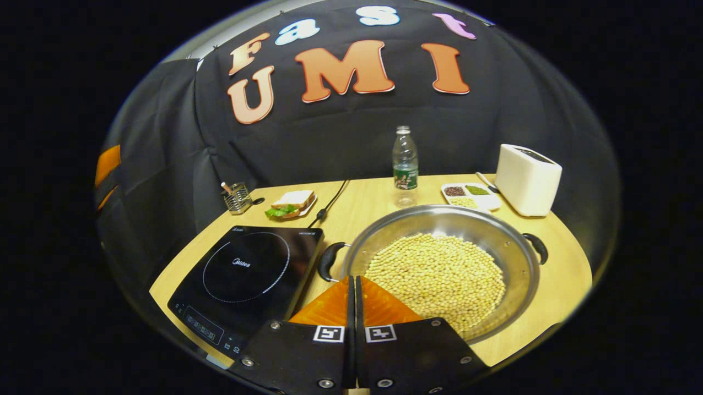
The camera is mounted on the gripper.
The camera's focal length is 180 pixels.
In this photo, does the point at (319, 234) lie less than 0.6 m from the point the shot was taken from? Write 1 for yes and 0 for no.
1
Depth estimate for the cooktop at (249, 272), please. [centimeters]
roughly 22.9 cm
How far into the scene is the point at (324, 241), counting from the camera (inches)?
roughly 14.3 in
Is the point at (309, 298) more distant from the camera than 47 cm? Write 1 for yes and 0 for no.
0
